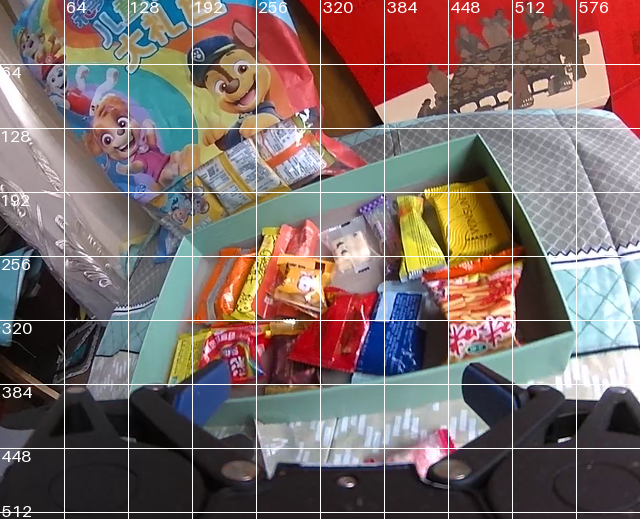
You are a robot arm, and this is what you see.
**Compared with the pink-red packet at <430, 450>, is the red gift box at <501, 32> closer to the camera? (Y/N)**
N

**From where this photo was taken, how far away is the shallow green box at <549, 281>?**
0.20 meters

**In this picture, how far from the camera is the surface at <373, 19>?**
0.36 meters

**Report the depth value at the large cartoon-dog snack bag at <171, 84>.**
0.42 meters

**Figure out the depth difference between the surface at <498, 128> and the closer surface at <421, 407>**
0.15 meters

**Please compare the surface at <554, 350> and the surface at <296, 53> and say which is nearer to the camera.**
the surface at <554, 350>

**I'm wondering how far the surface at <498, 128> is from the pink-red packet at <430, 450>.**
0.37 meters

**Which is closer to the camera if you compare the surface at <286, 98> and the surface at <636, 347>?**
the surface at <636, 347>

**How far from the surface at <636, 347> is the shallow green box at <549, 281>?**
0.09 meters

